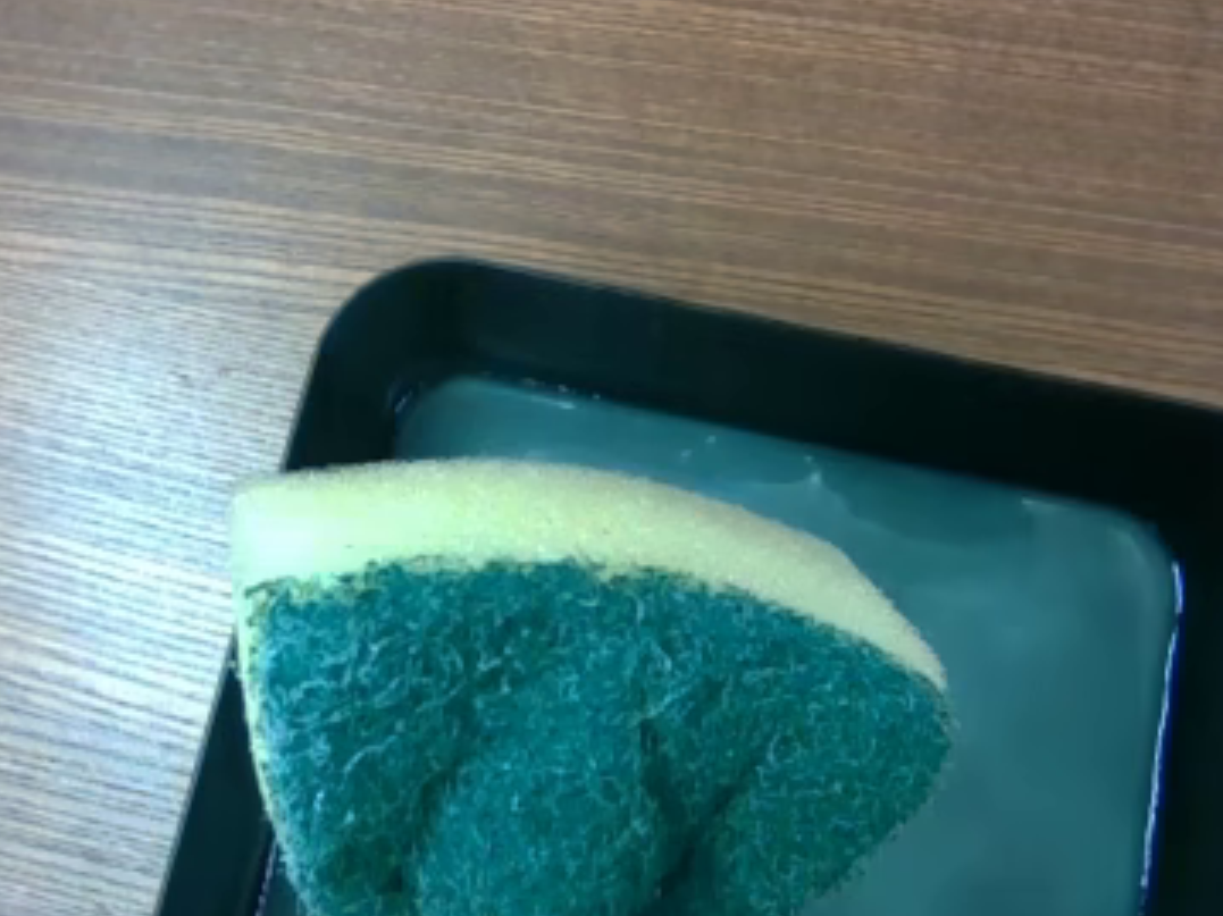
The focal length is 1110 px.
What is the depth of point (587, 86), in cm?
26.4
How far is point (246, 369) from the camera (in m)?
0.26
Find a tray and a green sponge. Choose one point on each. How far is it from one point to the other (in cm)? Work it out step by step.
Tray: pixel (1119, 505), depth: about 22.9 cm
Green sponge: pixel (594, 692), depth: about 7.1 cm
Gap in the image plane: about 12.0 cm
Depth gap = 22.9 - 7.1 = 15.8 cm
Distance = sqrt(gap in the image plane^2 + depth gap^2) = sqrt(12.0^2 + 15.8^2) = 19.8 cm
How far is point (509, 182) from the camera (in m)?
0.26
